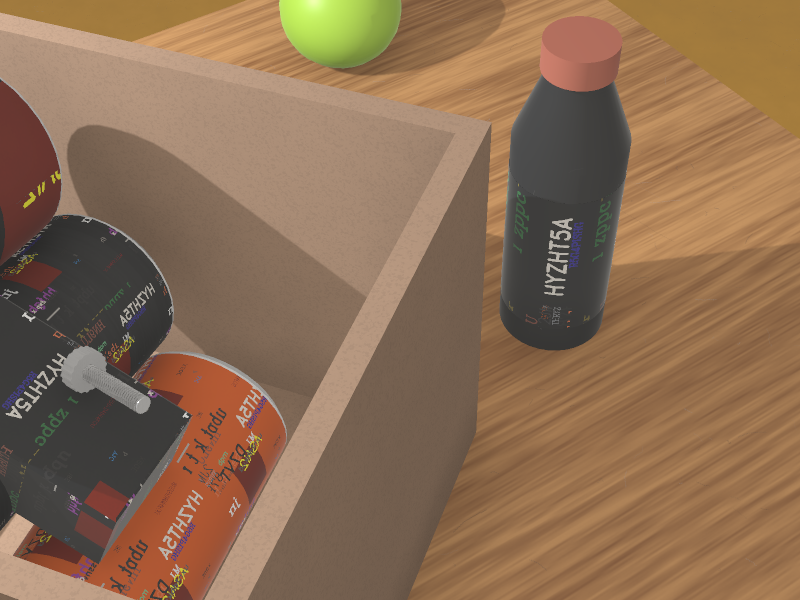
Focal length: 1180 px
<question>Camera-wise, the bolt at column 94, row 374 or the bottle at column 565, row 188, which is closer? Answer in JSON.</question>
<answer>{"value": "bolt"}</answer>
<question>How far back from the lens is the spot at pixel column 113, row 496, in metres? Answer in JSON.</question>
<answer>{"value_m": 0.365}</answer>
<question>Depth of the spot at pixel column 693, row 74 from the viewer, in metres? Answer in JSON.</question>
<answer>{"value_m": 0.675}</answer>
